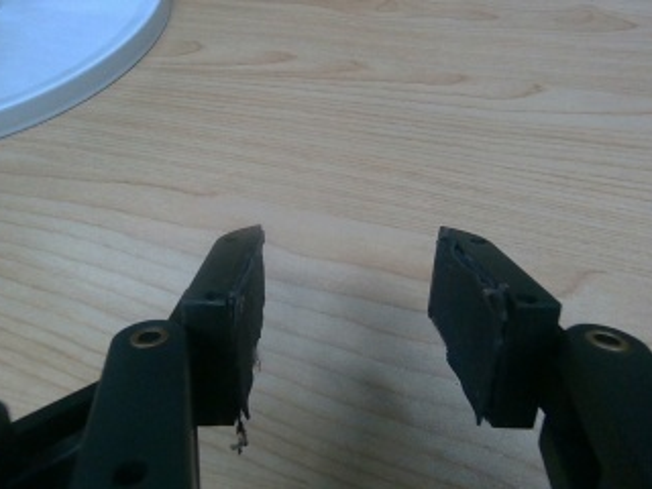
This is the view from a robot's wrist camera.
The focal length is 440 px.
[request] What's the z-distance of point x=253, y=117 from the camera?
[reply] about 196mm
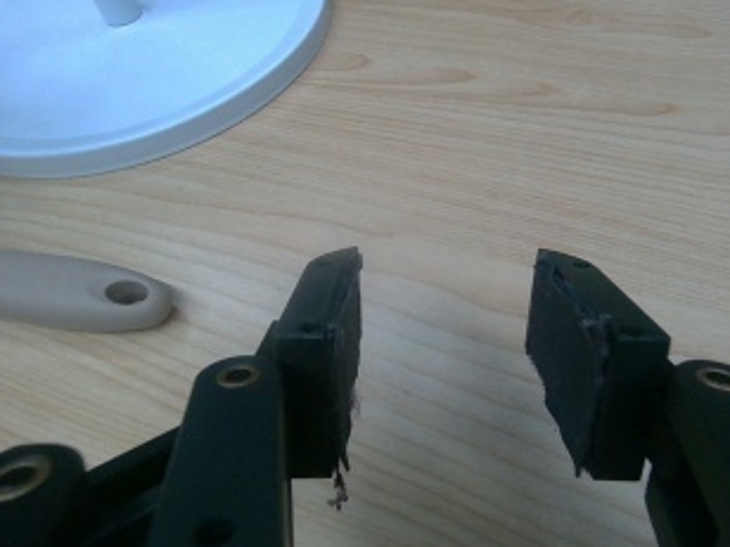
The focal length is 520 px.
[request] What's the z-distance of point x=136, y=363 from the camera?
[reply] about 167mm
